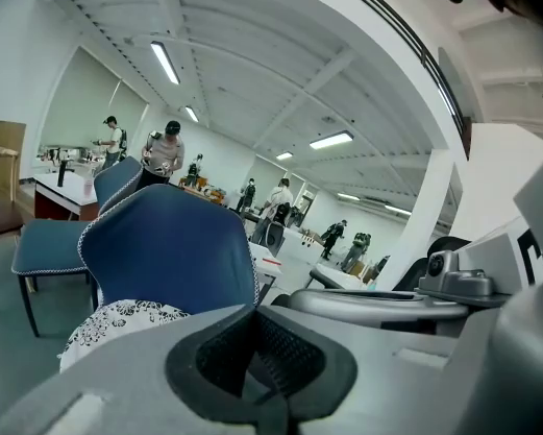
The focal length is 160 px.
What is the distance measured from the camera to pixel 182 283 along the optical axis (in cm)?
32.1

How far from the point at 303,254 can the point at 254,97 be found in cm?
378.5

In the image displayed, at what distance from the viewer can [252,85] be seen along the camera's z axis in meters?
2.26

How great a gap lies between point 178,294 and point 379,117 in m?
2.72

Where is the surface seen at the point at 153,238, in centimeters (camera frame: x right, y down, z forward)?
(-25.8, 4.3, 28.8)

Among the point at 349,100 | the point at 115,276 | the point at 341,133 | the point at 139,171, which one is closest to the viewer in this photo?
the point at 115,276

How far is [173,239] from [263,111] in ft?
11.94

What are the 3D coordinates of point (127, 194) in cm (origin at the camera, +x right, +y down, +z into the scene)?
(-44.2, -8.1, 37.3)

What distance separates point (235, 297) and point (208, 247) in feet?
0.48

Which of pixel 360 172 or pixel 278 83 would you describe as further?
pixel 360 172

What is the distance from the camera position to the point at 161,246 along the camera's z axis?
0.30 meters

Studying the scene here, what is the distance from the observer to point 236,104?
3.17 m

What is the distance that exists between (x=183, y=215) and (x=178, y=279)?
0.15 metres

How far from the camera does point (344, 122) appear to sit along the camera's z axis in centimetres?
202.1

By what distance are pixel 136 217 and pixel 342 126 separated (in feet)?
10.11

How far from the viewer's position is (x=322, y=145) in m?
2.86

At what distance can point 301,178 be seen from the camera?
17.918 ft

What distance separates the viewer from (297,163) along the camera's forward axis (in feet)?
17.38

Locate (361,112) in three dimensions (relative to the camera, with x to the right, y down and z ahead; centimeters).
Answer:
(126.9, -146.7, 187.8)

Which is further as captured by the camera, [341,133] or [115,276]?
[341,133]

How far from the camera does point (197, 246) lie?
0.33 meters

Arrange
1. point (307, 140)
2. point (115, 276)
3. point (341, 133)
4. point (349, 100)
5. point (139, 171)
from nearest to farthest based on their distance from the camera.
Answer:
point (115, 276) < point (139, 171) < point (349, 100) < point (341, 133) < point (307, 140)

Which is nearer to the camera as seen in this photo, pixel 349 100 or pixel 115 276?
pixel 115 276
